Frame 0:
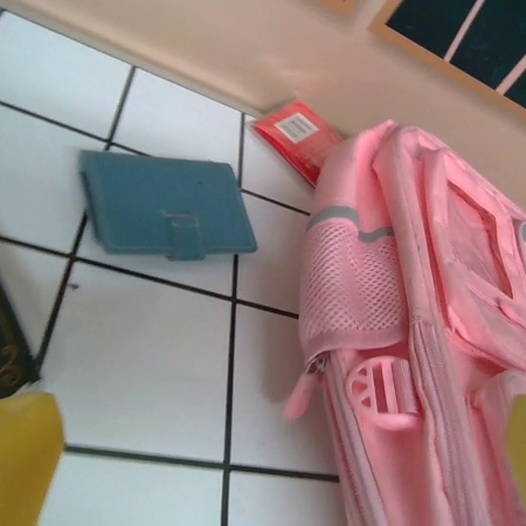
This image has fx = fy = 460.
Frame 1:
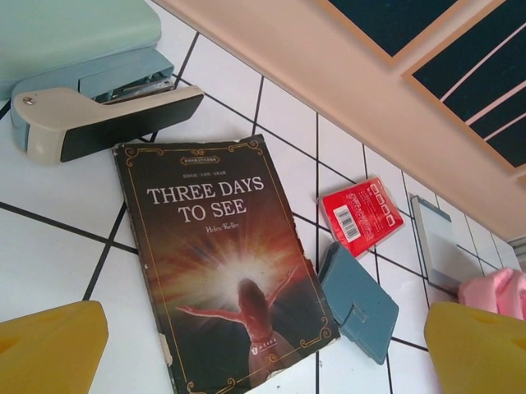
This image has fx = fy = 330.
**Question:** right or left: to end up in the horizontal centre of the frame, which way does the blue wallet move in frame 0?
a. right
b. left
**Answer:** a

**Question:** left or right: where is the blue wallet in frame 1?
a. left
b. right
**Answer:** b

